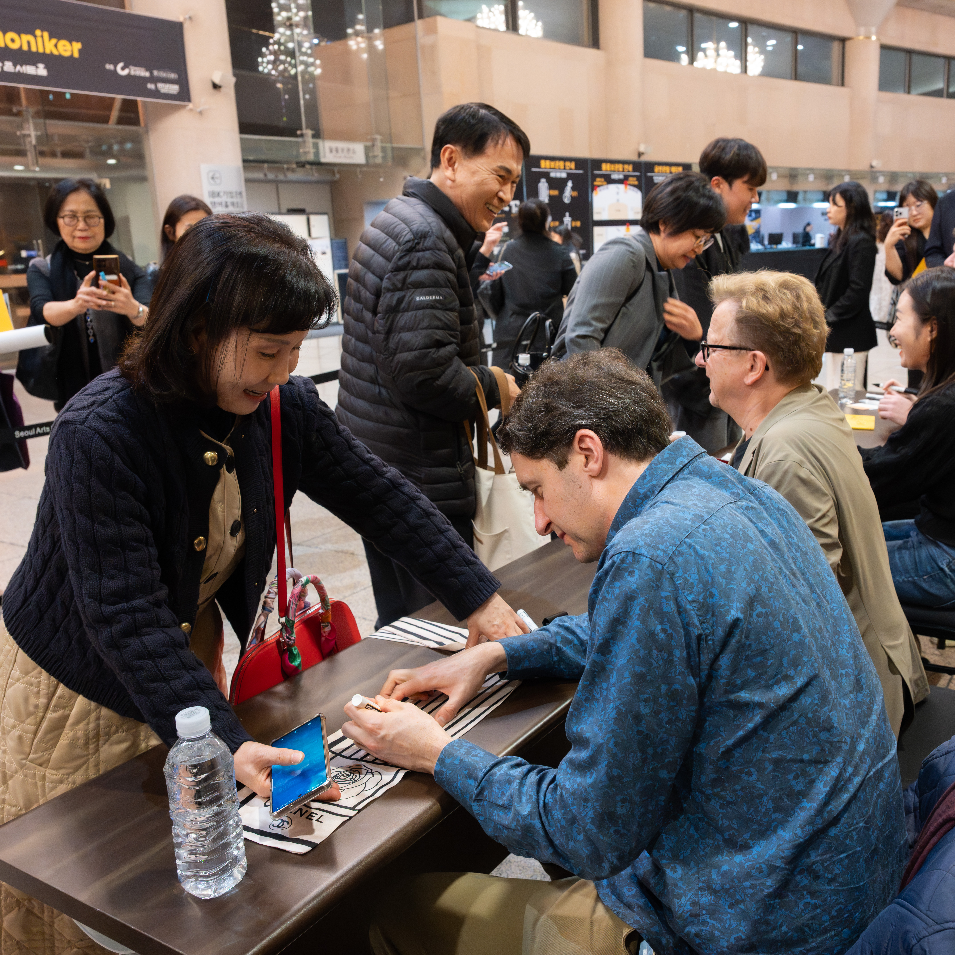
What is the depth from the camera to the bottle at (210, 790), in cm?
93.0
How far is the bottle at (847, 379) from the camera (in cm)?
355.2
